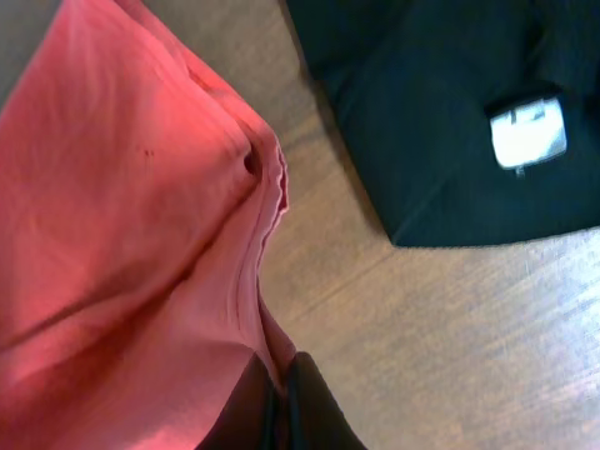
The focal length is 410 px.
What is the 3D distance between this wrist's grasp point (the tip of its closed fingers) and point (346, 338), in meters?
0.154

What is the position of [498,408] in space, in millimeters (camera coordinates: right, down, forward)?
(109, 101, 227)

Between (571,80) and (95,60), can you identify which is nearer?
(571,80)

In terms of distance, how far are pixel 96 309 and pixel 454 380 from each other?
8.98 inches

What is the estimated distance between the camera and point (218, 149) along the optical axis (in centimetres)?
23.2

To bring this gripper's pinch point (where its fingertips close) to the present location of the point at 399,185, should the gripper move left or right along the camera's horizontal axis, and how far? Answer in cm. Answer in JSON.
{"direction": "right", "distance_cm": 5.3}

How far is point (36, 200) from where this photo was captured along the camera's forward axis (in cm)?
27.4

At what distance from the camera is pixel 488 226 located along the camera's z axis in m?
0.211

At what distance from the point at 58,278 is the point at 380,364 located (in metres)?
0.225

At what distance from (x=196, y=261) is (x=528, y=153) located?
18.7cm

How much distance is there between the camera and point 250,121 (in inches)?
8.98

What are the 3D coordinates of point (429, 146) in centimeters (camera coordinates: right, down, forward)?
(6.1, -3.7, 19.6)

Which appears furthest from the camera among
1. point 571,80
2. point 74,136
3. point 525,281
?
point 74,136

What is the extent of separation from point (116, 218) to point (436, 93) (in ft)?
0.666

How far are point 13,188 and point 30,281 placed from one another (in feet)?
0.225

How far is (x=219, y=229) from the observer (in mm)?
237

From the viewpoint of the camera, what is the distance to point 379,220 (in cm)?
22.8

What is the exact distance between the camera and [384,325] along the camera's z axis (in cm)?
23.6

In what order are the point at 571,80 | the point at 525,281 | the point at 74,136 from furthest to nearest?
the point at 74,136
the point at 525,281
the point at 571,80

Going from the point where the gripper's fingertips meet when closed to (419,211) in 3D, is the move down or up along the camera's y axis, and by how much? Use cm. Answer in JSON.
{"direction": "up", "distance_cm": 4.1}

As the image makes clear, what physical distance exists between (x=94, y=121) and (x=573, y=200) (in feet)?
0.901

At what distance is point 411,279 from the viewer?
22.9 cm

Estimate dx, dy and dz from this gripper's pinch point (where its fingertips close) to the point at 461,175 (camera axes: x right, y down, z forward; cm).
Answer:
(8.3, -5.9, 10.6)

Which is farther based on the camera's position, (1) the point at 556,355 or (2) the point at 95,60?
(2) the point at 95,60

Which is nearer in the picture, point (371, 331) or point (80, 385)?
point (371, 331)

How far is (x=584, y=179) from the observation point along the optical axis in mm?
199

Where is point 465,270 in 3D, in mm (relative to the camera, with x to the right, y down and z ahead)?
(88, 24, 221)
